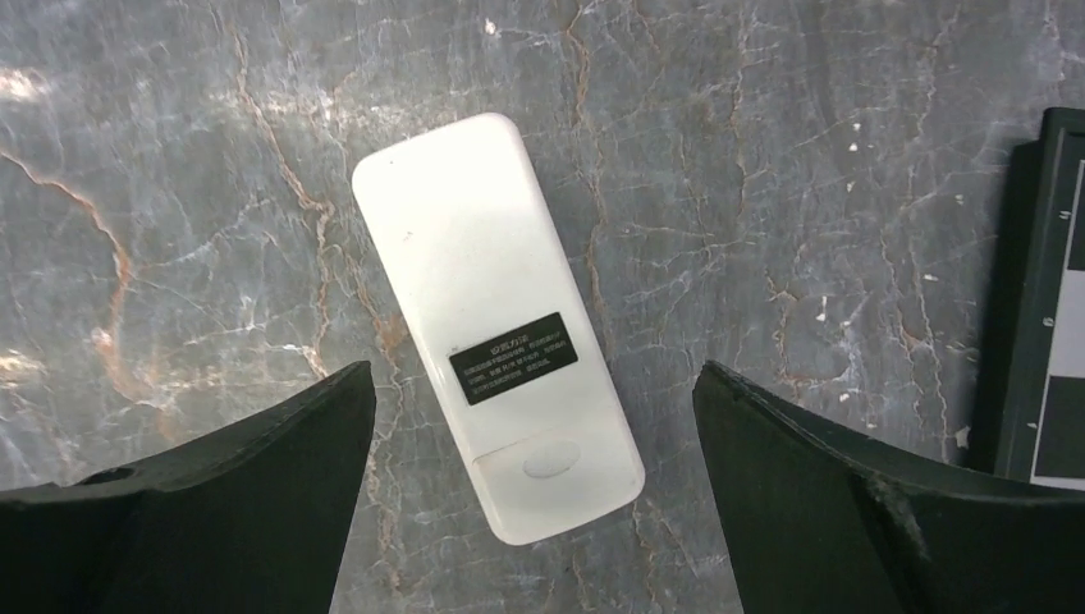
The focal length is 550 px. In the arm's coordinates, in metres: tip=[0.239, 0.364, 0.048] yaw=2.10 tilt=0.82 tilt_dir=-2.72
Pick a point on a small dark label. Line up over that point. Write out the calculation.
Small dark label: pixel (532, 351)
Where the gripper would land: (526, 357)
Offset right in the image ≈ 0.002 m
Offset up in the image ≈ 0.002 m
Image right, in the arm's axes = (cos(yaw), sin(yaw)) = (cos(2.10), sin(2.10)) = (-0.505, 0.863)
Image up, in the arm's axes = (-sin(yaw), cos(yaw)) = (-0.863, -0.505)
Move = offset right · image right + offset up · image up = 0.002 · (-0.505, 0.863) + 0.002 · (-0.863, -0.505) = (-0.003, 0.001) m
Goal = tip + move = (0.239, 0.364) + (-0.003, 0.001) = (0.236, 0.365) m
Length of the move = √((-0.003)² + 0.001²) = 0.003 m
Lined up before the move (within 0.02 m)? 0.003 < 0.02, so yes
